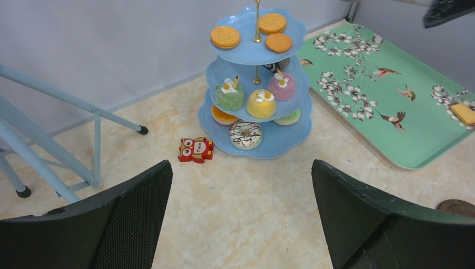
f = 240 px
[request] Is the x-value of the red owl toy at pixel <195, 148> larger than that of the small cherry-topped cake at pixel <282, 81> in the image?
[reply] no
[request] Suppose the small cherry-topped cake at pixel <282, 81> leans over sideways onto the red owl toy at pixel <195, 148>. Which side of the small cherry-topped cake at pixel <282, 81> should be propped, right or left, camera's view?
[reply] left
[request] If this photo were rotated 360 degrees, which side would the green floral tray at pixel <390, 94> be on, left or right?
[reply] right
